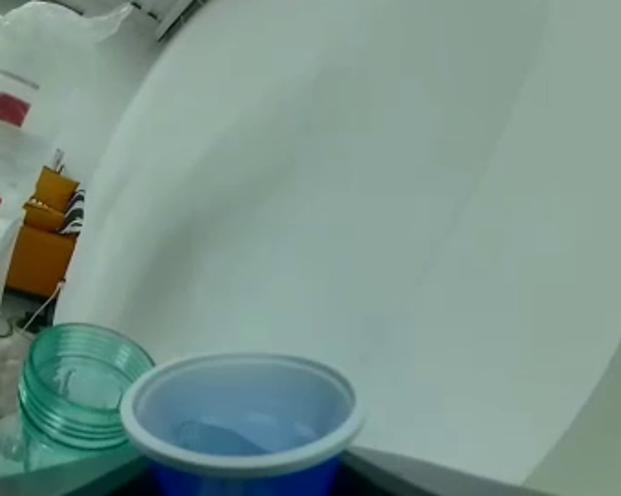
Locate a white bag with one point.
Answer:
[11, 103]

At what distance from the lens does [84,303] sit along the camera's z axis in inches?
24.41

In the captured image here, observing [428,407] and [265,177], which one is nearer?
[428,407]

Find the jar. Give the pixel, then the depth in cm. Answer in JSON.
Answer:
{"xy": [77, 383], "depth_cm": 8.6}

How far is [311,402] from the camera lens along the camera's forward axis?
0.089m

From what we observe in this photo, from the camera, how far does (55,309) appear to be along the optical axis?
1.214 meters

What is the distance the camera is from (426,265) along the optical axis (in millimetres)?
149

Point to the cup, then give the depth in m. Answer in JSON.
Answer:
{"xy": [243, 467], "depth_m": 0.047}

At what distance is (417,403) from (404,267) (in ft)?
0.237

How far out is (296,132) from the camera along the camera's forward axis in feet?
0.894

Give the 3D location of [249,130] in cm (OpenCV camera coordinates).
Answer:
(-7.2, -15.1, 33.9)

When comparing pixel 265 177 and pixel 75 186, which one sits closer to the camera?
pixel 265 177

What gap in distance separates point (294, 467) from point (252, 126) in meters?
0.357

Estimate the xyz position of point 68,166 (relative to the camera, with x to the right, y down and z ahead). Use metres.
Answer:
(-2.659, -1.087, 2.411)

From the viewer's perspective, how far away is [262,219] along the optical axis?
249 mm

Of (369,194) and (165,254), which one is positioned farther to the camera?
(165,254)

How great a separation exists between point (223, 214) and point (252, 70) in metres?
0.291

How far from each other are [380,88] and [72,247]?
180.3 cm

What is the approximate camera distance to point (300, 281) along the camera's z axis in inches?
7.62

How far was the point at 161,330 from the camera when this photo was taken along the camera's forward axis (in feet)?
0.924
